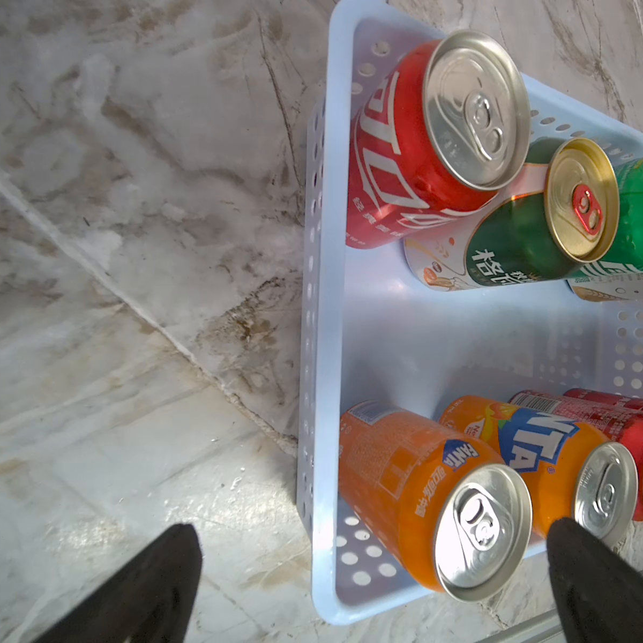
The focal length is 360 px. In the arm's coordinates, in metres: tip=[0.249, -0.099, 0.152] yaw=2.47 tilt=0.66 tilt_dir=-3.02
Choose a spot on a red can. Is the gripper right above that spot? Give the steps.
Red can: at (440, 126)
Spot straight below the gripper: (262, 420)
Error right in the image ≈ 0.041 m
Error up in the image ≈ 0.121 m
Image right, in the arm's axes = (cos(yaw), sin(yaw)) = (cos(2.47), sin(2.47)) = (-0.783, 0.622)
Image up, in the arm's axes = (-sin(yaw), cos(yaw)) = (-0.622, -0.783)
Move = error right · image right + error up · image up = 0.041 · (-0.783, 0.622) + 0.121 · (-0.622, -0.783) = (-0.107, -0.069) m
New position = tip + move = (0.249, -0.099) + (-0.107, -0.069) = (0.142, -0.168) m
Length of the move = √((-0.107)² + (-0.069)²) = 0.127 m
Lined up (within 0.02 m)? 0.127 ≥ 0.02, so no
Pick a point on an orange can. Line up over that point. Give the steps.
Orange can: at (430, 487)
Spot straight below the gripper: (262, 420)
Error right in the image ≈ 0.046 m
Error up in the image ≈ -0.010 m
Image right, in the arm's axes = (cos(yaw), sin(yaw)) = (cos(2.47), sin(2.47)) = (-0.783, 0.622)
Image up, in the arm's axes = (-sin(yaw), cos(yaw)) = (-0.622, -0.783)
Move = error right · image right + error up · image up = 0.046 · (-0.783, 0.622) + (-0.010) · (-0.622, -0.783) = (-0.030, 0.036) m
New position = tip + move = (0.249, -0.099) + (-0.030, 0.036) = (0.219, -0.063) m
Length of the move = √((-0.030)² + 0.036²) = 0.047 m
Lined up before the move (within 0.02 m)? 0.047 ≥ 0.02, so no
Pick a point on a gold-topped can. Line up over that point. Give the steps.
Gold-topped can: at (544, 229)
Spot straight below the gripper: (262, 420)
Error right in the image ≈ 0.101 m
Error up in the image ≈ 0.093 m
Image right, in the arm's axes = (cos(yaw), sin(yaw)) = (cos(2.47), sin(2.47)) = (-0.783, 0.622)
Image up, in the arm's axes = (-sin(yaw), cos(yaw)) = (-0.622, -0.783)
Move = error right · image right + error up · image up = 0.101 · (-0.783, 0.622) + 0.093 · (-0.622, -0.783) = (-0.137, -0.010) m
New position = tip + move = (0.249, -0.099) + (-0.137, -0.010) = (0.112, -0.109) m
Length of the move = √((-0.137)² + (-0.010)²) = 0.137 m
Lined up before the move (within 0.02 m)? 0.137 ≥ 0.02, so no
